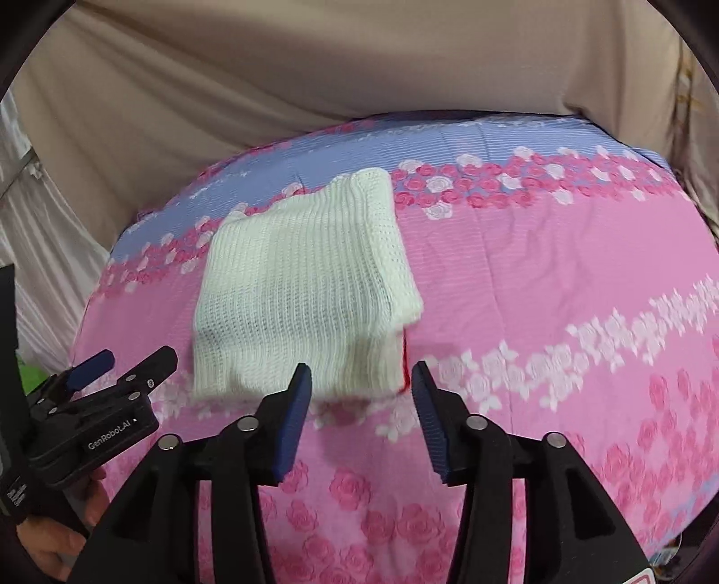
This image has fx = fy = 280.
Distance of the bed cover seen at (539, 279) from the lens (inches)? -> 9.9 inches
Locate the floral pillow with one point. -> There isn't a floral pillow in this view.
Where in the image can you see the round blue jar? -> I can't spot any round blue jar.
